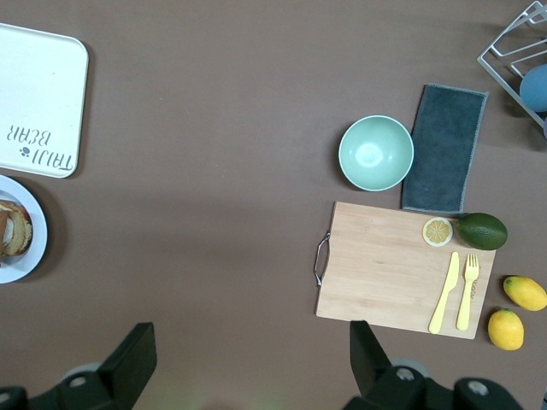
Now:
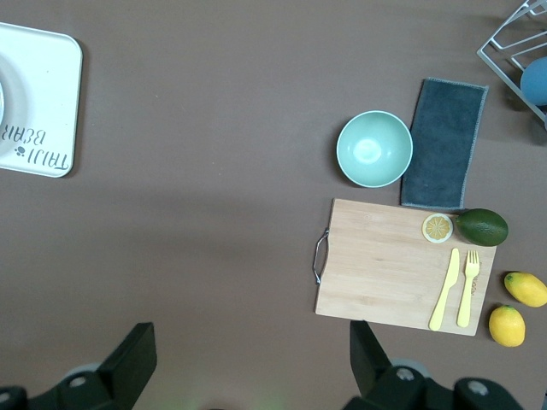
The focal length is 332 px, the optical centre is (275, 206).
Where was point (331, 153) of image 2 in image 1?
[333, 157]
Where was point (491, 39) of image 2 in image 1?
[490, 47]
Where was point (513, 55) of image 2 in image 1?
[512, 63]
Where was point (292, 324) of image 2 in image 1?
[293, 326]
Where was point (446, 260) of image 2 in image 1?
[446, 264]
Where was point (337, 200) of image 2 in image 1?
[338, 203]
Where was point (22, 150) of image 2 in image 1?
[27, 151]
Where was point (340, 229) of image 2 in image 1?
[341, 232]
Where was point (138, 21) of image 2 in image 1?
[143, 25]
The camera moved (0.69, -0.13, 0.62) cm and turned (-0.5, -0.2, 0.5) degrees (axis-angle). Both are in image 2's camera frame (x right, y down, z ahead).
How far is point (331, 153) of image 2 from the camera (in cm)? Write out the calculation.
In image 1: (333, 157)
Lens distortion: small
Without the rotation = (333, 157) rotated by (0.5, 0.2, -0.5) degrees = (334, 153)
Disparity in x = 334 − 331 = 3 px, too small to triangulate
Estimated depth ≈ 62.6 cm
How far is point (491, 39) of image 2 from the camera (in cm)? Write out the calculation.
In image 1: (490, 47)
Lens distortion: small
Without the rotation = (490, 47) rotated by (0.5, 0.2, -0.5) degrees = (491, 41)
Disparity in y = 41 − 39 = 2 px, too small to triangulate
Estimated depth ≈ 58.7 cm
